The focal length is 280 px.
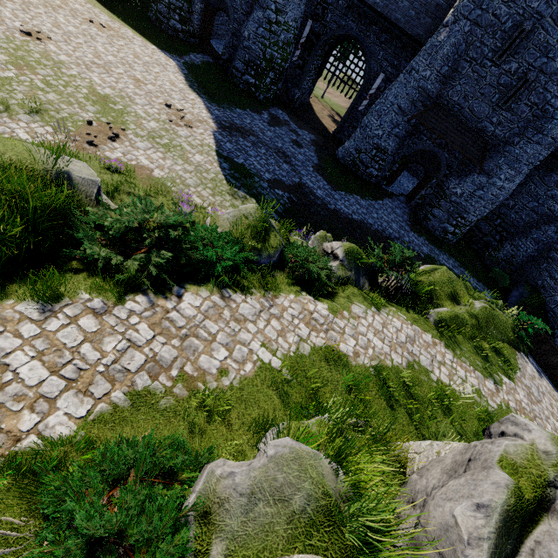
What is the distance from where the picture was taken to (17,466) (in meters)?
3.38

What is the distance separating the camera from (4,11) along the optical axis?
1395 centimetres

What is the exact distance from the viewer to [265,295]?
767cm

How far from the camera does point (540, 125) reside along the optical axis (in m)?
17.5

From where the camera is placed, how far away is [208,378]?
5.40m

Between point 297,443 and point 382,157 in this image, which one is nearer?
point 297,443

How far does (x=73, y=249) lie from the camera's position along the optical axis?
5719mm

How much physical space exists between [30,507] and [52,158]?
20.8 feet

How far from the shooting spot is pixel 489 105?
18062mm

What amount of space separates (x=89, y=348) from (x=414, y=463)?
6.48 metres

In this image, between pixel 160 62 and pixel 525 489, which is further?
pixel 160 62

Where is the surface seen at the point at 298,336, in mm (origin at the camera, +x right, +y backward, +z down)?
(512, -7277, 1512)

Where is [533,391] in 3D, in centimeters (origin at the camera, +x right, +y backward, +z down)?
(1011, -1109, 445)

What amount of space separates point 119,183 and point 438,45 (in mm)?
20292

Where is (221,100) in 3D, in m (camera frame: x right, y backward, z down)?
(-4.08, -19.66, -12.56)

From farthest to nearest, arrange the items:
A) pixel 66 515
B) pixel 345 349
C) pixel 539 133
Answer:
pixel 539 133, pixel 345 349, pixel 66 515

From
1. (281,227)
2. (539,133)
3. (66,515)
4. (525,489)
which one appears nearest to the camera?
(66,515)

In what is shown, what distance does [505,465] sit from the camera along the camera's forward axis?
3398 millimetres

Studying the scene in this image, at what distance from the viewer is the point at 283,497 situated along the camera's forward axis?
350 centimetres

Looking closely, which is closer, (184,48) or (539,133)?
(539,133)

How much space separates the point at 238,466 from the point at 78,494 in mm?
1806

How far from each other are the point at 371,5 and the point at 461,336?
2330cm

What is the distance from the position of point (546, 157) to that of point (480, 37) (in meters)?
9.48
